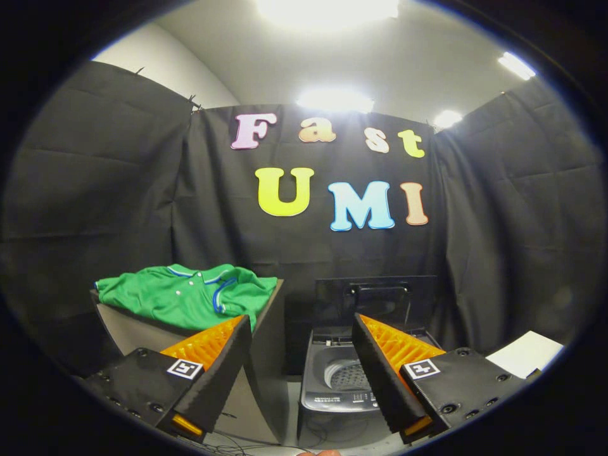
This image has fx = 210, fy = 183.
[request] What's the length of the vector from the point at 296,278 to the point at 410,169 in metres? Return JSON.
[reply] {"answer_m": 1.060}
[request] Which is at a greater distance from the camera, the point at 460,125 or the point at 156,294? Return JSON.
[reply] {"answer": "point at 460,125"}
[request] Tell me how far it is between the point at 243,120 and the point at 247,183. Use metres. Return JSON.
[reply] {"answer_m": 0.526}
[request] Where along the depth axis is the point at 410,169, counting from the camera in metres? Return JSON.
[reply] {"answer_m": 1.186}
